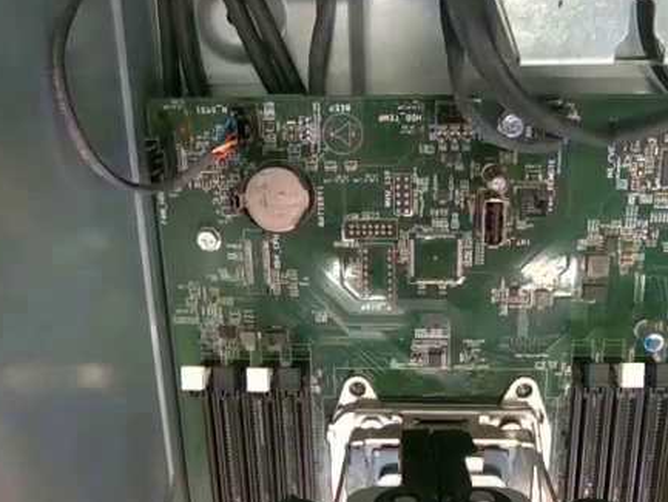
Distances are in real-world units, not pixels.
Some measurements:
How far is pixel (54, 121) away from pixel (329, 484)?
14.7 cm
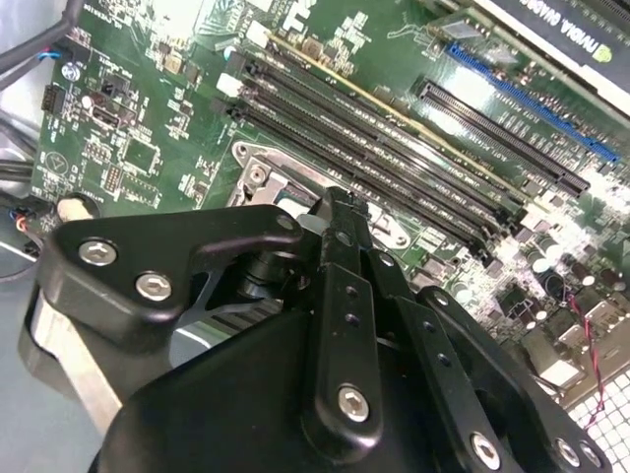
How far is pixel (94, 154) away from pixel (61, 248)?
15.9 cm
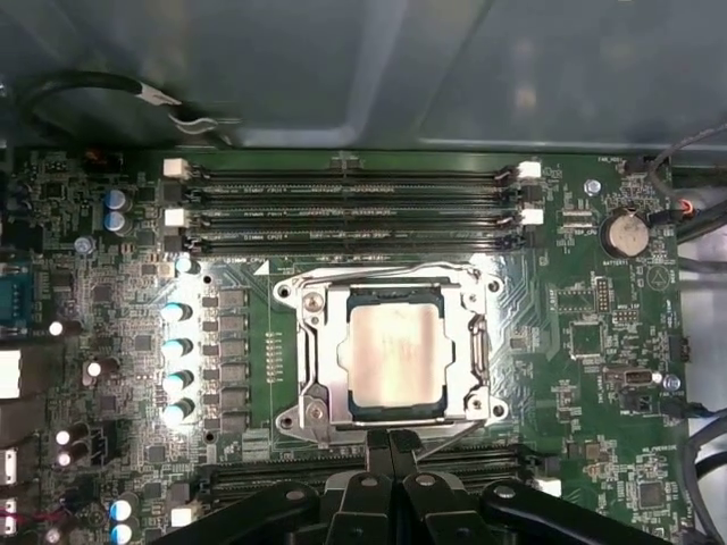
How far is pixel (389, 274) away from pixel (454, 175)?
5.4 cm
